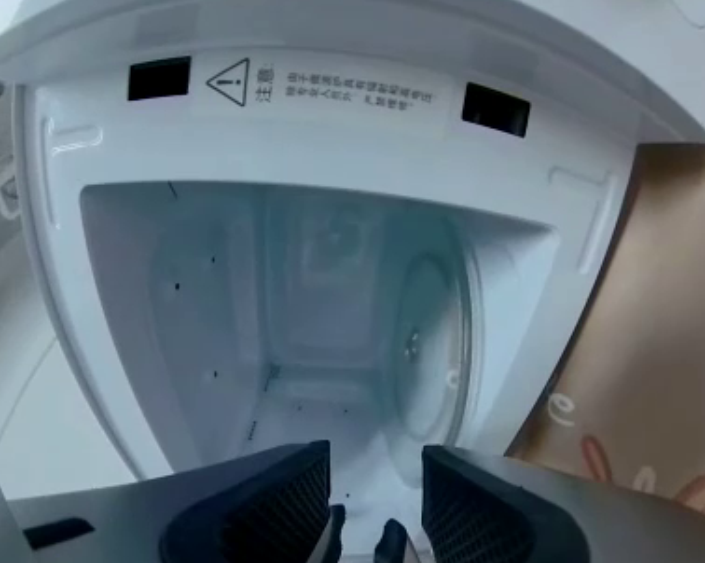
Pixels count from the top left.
Input: how about the surface at <605, 228>, is it farther than 2 in from the camera
Answer yes or no.
Output: Yes.
Input: Is the camera more than 4.9 in away from the surface at <187, 437>? Answer yes or no.
Output: Yes.
Input: Which lies at the greater depth: the surface at <454, 330> or the surface at <588, 375>? Tell me briefly.
Output: Farther: the surface at <454, 330>
